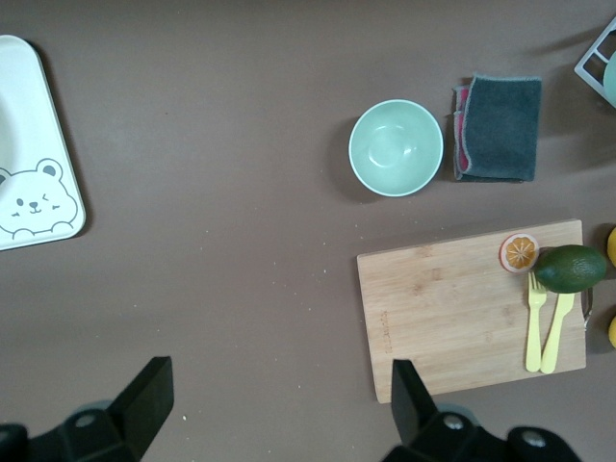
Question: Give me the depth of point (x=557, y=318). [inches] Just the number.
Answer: 21.8

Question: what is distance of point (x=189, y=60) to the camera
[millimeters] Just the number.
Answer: 494

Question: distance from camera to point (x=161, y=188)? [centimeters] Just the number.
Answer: 52.1

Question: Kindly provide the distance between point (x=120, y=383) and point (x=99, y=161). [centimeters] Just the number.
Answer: 33.7

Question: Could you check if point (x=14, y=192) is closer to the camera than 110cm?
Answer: yes

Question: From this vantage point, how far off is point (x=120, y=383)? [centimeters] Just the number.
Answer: 56.9

